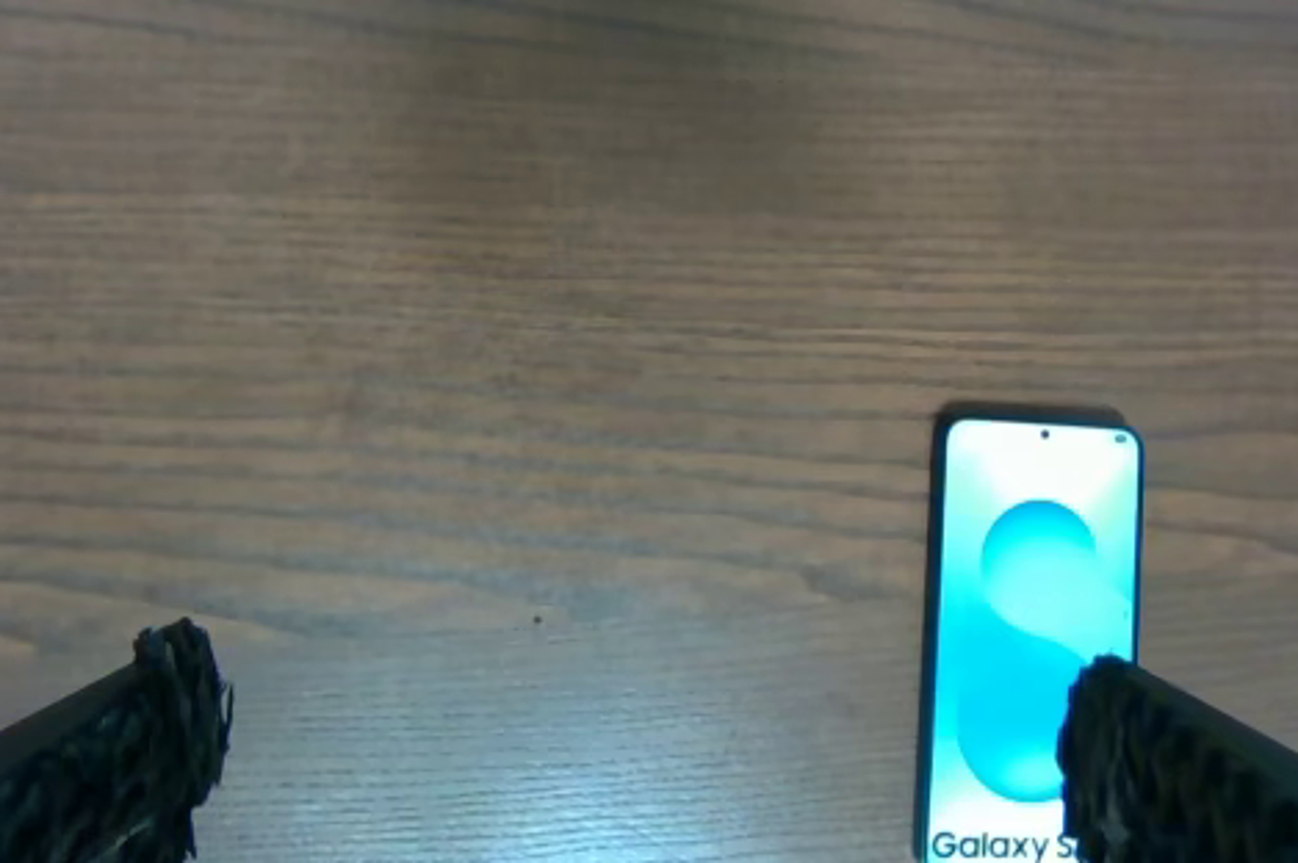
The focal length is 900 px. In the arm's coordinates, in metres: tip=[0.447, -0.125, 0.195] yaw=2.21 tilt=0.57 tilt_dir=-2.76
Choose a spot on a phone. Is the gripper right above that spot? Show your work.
Phone: at (1033, 643)
Spot straight below the gripper: (540, 552)
Error right in the image ~ 0.167 m
Error up in the image ~ -0.030 m
Image right, in the arm's axes = (cos(yaw), sin(yaw)) = (cos(2.21), sin(2.21)) = (-0.597, 0.803)
Image up, in the arm's axes = (-sin(yaw), cos(yaw)) = (-0.803, -0.597)
Move = error right * image right + error up * image up = 0.167 * (-0.597, 0.803) + (-0.030) * (-0.803, -0.597) = (-0.076, 0.152) m
Goal = tip + move = (0.447, -0.125) + (-0.076, 0.152) = (0.371, 0.027) m
Length of the move = sqrt((-0.076)**2 + 0.152**2) = 0.170 m
Lined up (within 0.02 m)? 0.170 >= 0.02, so no
